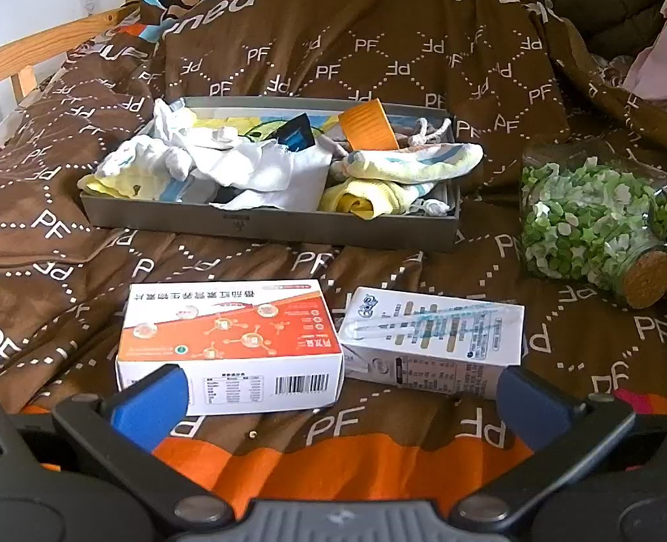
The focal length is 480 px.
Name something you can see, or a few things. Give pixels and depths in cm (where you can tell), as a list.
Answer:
- orange band (370,124)
- white-and-blue carton (435,337): 28.6 cm
- orange-and-white box (233,347): 26.2 cm
- grey tray (272,230): 40.6 cm

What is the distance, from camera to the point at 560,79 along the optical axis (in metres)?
0.596

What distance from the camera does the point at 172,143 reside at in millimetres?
412

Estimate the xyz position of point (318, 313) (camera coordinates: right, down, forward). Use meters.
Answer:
(-0.009, 0.026, 0.299)

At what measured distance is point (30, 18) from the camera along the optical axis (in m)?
1.117

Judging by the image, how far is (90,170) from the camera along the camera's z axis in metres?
0.459

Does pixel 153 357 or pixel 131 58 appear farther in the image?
pixel 131 58

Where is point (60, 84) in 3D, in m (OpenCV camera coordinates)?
(-0.438, -0.292, 0.640)

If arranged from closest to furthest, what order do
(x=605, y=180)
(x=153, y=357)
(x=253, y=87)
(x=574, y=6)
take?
(x=153, y=357)
(x=605, y=180)
(x=253, y=87)
(x=574, y=6)

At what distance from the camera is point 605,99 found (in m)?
0.495

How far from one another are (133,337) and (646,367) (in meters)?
0.305

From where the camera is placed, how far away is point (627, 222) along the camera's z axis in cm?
30.4

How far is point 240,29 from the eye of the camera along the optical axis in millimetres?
662

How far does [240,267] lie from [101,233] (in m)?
0.164

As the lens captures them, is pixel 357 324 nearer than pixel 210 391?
No

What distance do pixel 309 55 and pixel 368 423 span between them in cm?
52.9

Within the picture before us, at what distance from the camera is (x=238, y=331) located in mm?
274

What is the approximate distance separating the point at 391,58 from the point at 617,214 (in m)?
0.423
